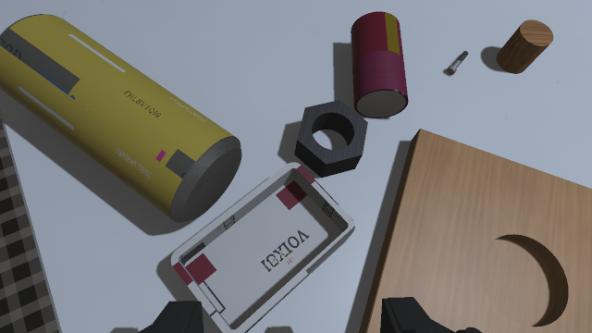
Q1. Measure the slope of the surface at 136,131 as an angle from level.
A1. 16 degrees

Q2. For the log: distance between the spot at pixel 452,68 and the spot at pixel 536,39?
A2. 5.4 cm

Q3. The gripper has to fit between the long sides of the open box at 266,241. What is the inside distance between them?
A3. 4.4 cm

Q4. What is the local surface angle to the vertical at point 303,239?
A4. 90 degrees

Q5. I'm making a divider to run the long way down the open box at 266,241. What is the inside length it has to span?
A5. 7.7 cm

